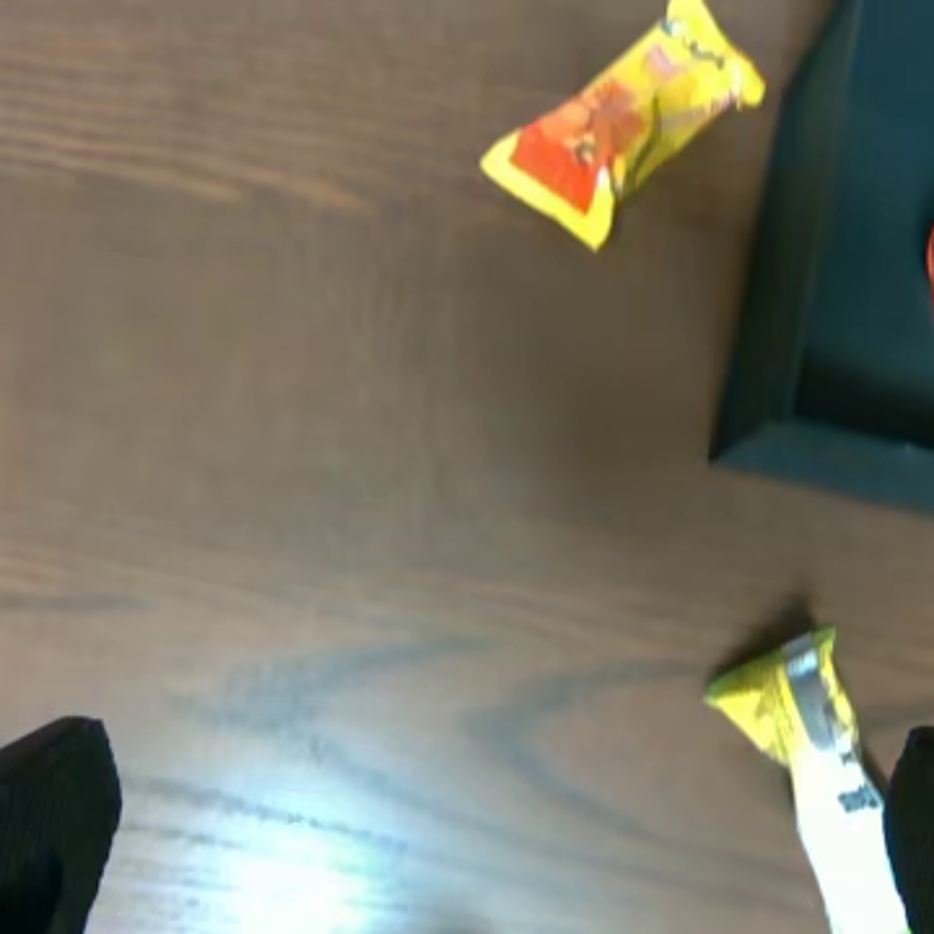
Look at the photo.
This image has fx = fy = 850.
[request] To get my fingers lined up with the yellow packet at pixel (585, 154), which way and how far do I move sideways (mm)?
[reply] 36 mm to the right.
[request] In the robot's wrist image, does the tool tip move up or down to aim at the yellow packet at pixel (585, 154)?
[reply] Up.
